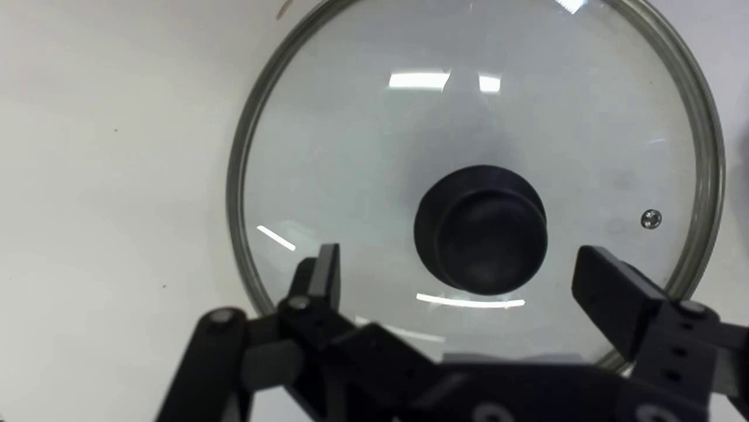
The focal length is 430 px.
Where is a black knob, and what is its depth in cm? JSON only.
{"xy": [480, 226], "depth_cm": 17.6}
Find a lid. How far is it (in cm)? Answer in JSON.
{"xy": [477, 135], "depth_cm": 22.3}
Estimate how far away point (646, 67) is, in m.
0.21
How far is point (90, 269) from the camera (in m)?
0.25
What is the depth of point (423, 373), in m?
0.09
